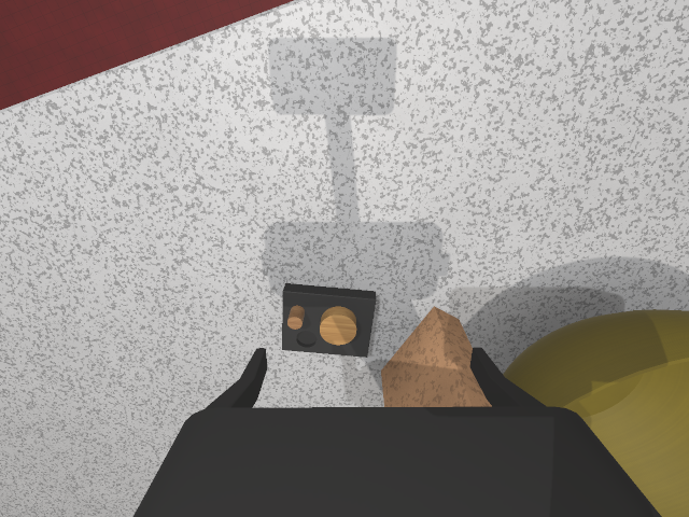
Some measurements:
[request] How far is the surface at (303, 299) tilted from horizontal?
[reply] 1°
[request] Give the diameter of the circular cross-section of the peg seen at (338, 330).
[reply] 2.6 centimetres
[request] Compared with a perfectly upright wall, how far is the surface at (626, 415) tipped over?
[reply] 50°
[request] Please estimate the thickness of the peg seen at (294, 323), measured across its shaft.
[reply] 1.0 centimetres
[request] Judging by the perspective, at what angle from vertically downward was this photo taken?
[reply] 26°
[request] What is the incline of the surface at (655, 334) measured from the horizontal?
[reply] 78°
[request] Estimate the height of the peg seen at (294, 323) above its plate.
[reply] 1.4 centimetres
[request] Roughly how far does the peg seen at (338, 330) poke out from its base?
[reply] 1.0 centimetres
